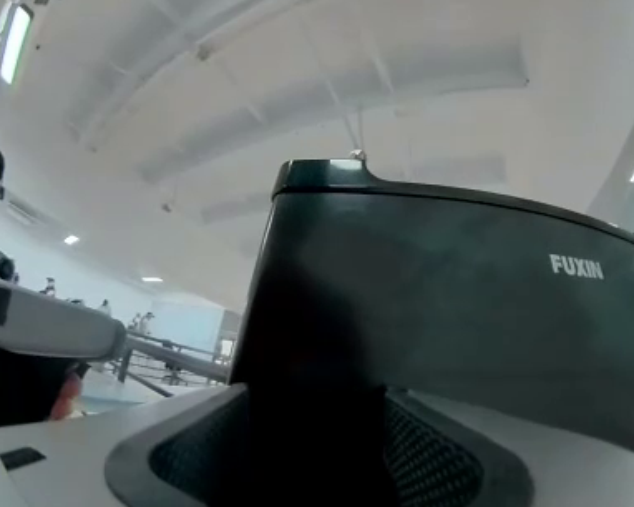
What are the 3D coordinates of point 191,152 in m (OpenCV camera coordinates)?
(-1.792, -1.463, 3.274)

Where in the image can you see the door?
[498, 315]

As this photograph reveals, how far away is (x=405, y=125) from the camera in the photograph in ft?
8.716

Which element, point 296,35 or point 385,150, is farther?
point 385,150

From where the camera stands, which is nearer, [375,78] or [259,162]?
[375,78]

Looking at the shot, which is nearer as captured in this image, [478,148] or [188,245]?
[478,148]

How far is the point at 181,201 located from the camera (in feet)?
14.091

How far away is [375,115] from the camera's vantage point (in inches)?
100.59

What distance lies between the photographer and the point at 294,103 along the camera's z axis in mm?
2570

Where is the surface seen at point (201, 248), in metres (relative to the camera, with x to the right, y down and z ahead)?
(-2.348, -0.113, 4.857)

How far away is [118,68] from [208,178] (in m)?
2.041

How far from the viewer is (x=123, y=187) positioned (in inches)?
141.08

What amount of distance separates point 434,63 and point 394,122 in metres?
0.794

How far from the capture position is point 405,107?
7.366 feet

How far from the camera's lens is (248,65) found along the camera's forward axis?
2.161 meters

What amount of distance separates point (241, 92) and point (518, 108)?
9.790ft

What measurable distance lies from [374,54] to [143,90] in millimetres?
2407

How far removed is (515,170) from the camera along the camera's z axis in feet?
8.277
